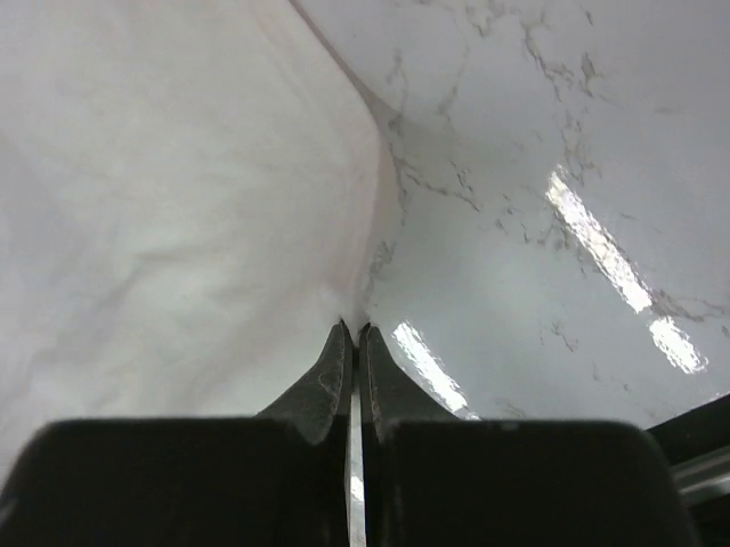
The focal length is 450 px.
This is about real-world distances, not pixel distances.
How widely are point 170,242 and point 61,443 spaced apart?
0.29 m

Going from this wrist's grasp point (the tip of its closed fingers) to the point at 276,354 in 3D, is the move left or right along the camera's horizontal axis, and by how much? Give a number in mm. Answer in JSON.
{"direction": "left", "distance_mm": 55}

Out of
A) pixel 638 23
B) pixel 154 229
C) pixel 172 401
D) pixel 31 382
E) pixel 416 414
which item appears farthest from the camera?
pixel 31 382

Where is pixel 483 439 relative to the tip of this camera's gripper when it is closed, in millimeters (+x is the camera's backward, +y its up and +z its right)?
(116, 8, 11)

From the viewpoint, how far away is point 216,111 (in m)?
0.27

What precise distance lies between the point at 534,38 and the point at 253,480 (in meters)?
0.24

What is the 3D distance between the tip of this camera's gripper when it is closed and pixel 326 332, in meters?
0.14

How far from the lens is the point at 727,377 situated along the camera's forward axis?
219 mm

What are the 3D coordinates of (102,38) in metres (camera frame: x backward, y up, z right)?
(-0.284, 0.152, -0.168)

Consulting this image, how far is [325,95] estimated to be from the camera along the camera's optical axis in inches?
9.77

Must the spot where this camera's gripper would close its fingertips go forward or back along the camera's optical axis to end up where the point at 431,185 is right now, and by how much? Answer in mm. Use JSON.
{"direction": "forward", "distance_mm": 93}

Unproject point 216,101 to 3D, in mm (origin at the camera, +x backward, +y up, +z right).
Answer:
(-269, 105, -89)

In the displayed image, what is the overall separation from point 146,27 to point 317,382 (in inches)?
10.96

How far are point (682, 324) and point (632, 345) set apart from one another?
0.082 ft

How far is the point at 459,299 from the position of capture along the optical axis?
251 millimetres

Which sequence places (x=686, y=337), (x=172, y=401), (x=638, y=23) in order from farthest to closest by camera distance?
(x=172, y=401), (x=686, y=337), (x=638, y=23)

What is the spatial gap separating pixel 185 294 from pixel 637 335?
27.7cm

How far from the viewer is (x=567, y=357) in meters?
0.24

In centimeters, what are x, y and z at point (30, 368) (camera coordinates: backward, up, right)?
(-37.8, -8.1, -28.5)

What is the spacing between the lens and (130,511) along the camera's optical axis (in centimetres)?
3.0

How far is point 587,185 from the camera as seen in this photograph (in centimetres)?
21.9

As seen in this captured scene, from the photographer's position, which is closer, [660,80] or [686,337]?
[660,80]

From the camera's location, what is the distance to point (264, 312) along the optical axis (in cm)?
29.2

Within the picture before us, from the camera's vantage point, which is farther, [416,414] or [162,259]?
[162,259]

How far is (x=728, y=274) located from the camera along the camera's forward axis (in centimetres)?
20.9

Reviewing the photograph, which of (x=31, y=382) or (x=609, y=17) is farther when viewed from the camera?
(x=31, y=382)
